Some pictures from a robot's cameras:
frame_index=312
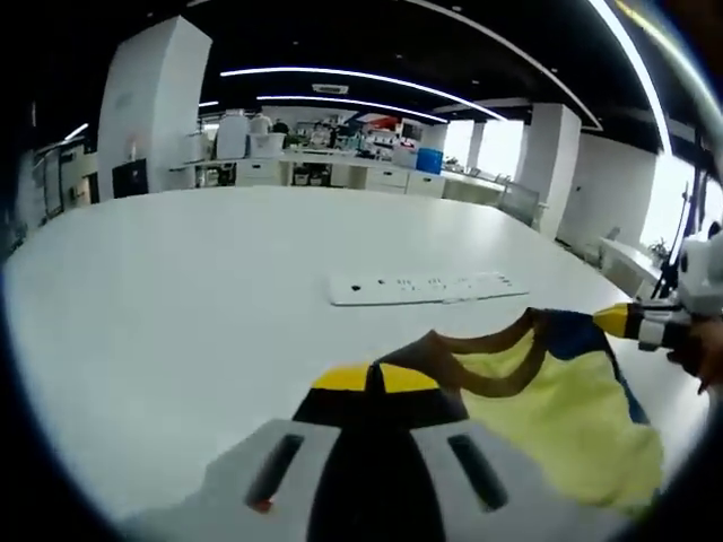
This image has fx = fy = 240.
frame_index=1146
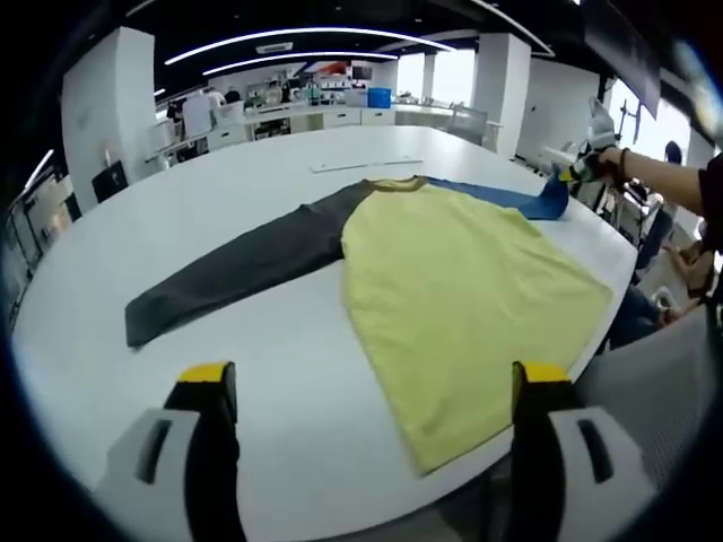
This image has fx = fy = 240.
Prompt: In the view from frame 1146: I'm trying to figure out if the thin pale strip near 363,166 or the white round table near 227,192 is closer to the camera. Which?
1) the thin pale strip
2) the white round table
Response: 2) the white round table

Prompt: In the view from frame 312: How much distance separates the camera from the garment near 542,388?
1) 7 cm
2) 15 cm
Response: 2) 15 cm

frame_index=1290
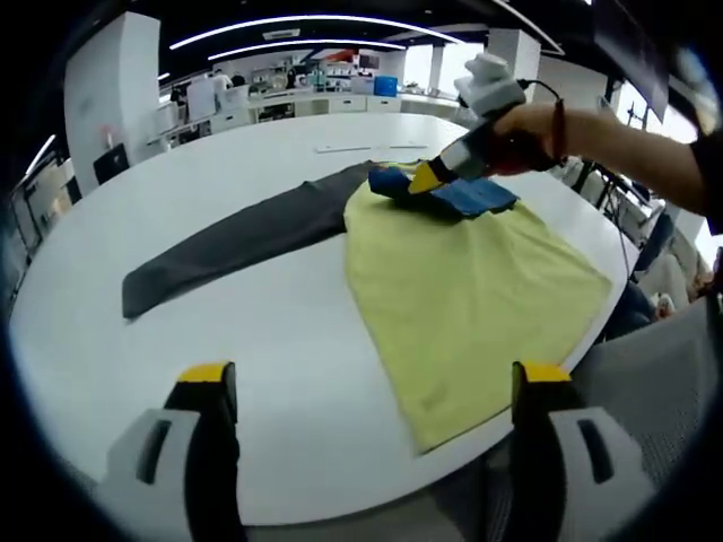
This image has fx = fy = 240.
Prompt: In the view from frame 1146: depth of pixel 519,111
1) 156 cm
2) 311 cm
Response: 2) 311 cm

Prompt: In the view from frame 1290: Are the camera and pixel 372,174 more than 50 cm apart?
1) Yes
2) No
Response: 2) No

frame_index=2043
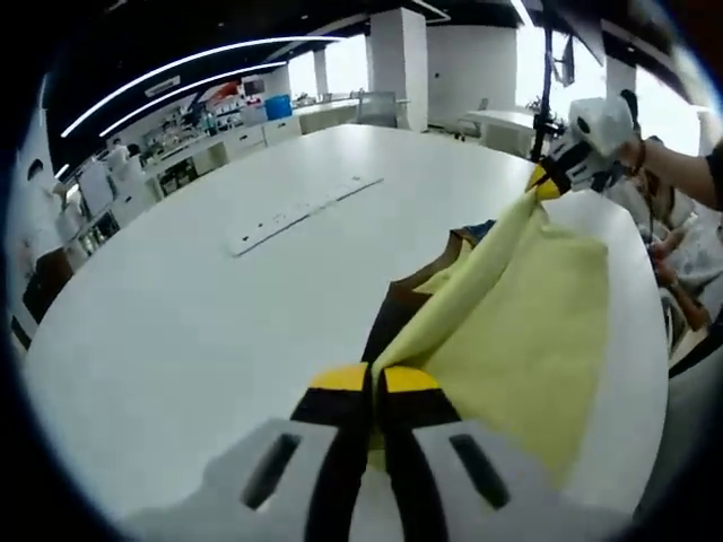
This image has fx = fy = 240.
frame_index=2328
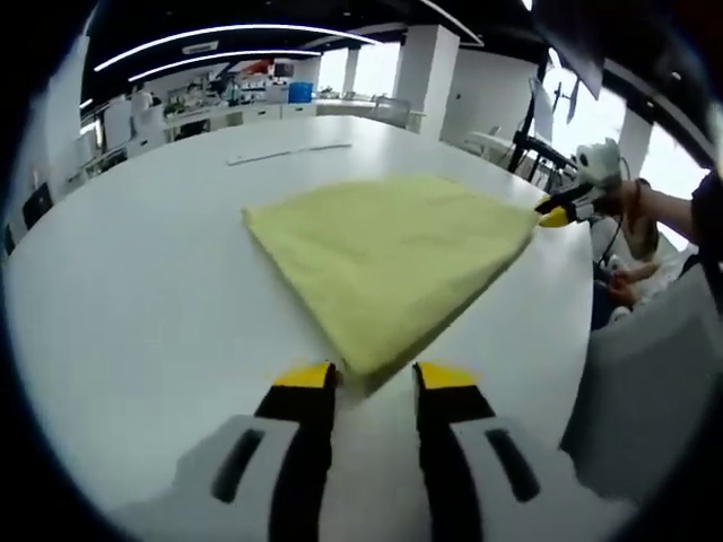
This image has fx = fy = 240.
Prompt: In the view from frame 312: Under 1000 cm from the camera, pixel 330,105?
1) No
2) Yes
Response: 2) Yes

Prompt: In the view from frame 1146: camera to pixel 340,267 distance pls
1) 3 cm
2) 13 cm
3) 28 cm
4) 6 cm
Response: 3) 28 cm

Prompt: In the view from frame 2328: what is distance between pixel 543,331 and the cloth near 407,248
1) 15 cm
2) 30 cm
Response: 1) 15 cm

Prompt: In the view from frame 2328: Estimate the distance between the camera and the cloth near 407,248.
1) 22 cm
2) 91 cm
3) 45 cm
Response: 1) 22 cm

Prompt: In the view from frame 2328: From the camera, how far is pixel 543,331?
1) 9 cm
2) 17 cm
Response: 2) 17 cm

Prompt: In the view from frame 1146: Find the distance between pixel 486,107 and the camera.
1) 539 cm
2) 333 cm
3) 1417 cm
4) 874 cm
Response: 2) 333 cm

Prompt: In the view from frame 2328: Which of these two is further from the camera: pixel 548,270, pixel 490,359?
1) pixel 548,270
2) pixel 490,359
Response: 1) pixel 548,270

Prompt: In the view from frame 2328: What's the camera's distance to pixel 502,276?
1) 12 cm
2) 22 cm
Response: 2) 22 cm

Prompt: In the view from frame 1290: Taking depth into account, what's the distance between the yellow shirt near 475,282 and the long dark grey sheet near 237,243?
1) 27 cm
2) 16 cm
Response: 1) 27 cm

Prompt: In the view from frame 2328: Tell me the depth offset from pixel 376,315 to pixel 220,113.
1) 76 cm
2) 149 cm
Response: 2) 149 cm

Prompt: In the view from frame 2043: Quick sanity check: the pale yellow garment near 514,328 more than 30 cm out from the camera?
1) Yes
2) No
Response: 2) No

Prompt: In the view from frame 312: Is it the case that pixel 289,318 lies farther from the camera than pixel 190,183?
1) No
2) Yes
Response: 1) No

